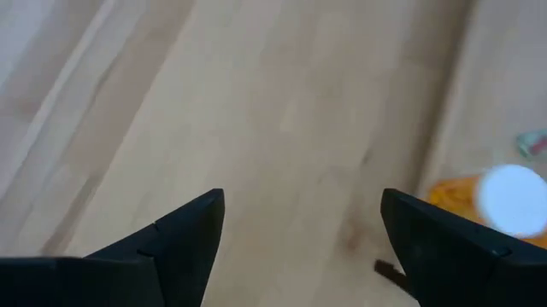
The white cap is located 151 mm from the end effector's fingertips.
